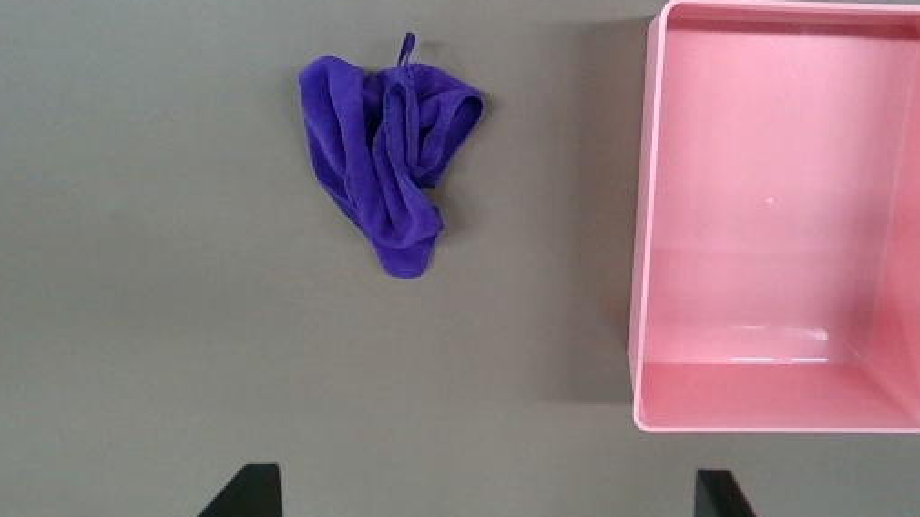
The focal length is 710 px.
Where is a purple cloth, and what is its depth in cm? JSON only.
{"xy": [385, 131], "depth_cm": 53.8}
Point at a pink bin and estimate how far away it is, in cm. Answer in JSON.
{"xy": [818, 133], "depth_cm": 58.1}
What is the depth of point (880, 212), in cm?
60.2
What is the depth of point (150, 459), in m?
0.652
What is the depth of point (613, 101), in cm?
57.4
